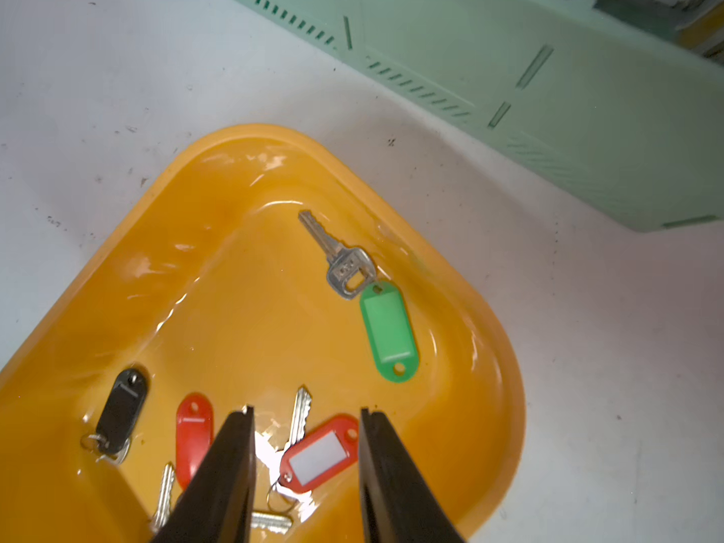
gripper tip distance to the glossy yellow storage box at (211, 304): 12.7 centimeters
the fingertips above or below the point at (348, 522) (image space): above
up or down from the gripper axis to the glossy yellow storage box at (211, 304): down
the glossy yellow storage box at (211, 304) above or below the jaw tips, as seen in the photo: above
